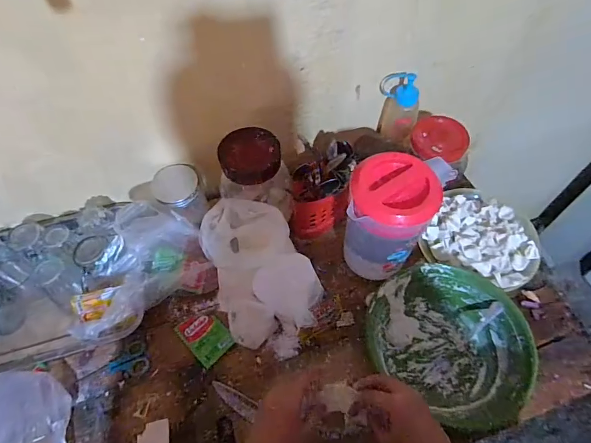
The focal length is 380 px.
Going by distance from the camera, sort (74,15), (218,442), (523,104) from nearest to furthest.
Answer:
1. (74,15)
2. (218,442)
3. (523,104)

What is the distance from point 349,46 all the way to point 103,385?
699 mm

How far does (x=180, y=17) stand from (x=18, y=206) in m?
0.486

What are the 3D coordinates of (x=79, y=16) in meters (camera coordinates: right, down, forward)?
(-0.278, -0.264, 0.493)

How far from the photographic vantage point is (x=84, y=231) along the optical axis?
688 mm

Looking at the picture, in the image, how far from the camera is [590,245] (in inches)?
56.39

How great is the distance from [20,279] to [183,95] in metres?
0.496

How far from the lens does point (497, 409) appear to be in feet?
1.850

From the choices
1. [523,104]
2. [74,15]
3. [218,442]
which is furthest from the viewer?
[523,104]

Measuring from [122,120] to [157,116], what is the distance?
5.7cm

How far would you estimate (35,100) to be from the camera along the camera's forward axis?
562mm

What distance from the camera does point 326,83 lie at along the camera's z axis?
0.703 m

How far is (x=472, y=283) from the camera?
2.073 feet

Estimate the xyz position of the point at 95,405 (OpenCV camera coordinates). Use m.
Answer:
(-0.322, 0.298, 0.617)

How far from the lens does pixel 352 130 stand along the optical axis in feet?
2.606

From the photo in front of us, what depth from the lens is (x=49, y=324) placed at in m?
0.698

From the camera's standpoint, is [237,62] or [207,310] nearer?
[237,62]

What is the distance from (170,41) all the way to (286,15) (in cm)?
17.6

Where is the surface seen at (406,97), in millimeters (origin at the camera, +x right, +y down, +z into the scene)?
(210, -234, 719)

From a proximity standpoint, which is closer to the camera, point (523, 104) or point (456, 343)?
point (456, 343)

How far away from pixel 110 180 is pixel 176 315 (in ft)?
0.967

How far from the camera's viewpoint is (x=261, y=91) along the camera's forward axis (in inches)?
26.35
